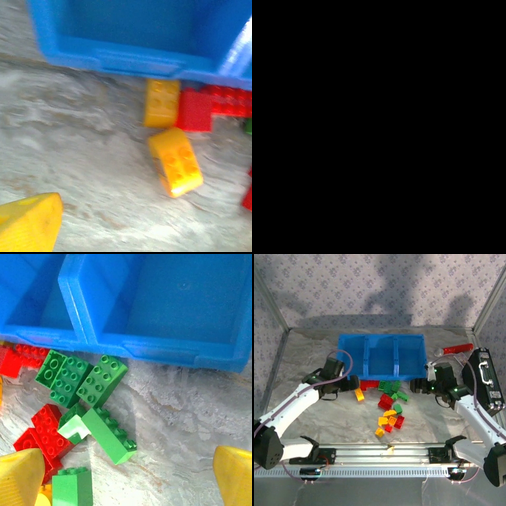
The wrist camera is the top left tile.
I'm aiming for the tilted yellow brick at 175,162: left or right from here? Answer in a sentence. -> From the hand's current position, the tilted yellow brick at 175,162 is to the right.
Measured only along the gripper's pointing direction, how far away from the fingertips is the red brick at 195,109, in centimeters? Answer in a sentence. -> Counting only the direction the gripper points, the red brick at 195,109 is ahead of the jaw tips by 12.3 centimeters.
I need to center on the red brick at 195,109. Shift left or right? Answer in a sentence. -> The lateral correction needed for the red brick at 195,109 is to the right.
